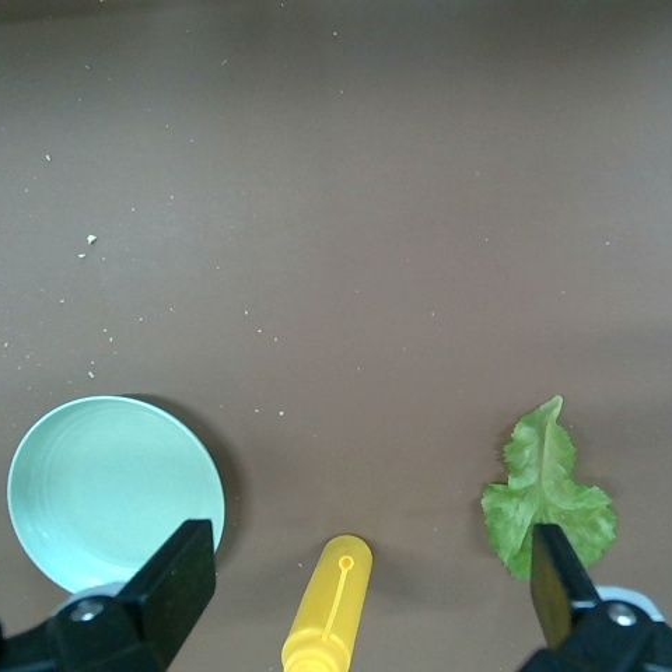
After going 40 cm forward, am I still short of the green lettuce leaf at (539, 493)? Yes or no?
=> No
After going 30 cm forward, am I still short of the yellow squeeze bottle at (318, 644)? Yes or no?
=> No
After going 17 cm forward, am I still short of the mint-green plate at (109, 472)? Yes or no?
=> Yes
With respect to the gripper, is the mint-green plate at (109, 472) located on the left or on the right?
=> Left
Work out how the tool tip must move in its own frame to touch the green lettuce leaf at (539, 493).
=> Right by 12.5 cm, down by 11.3 cm and forward by 30.3 cm
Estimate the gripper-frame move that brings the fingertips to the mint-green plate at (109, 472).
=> Left by 26.7 cm, down by 10.2 cm and forward by 32.6 cm
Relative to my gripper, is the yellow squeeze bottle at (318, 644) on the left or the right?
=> Left
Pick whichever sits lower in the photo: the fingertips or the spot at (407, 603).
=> The spot at (407, 603)
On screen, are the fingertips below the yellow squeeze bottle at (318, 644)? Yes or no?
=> No
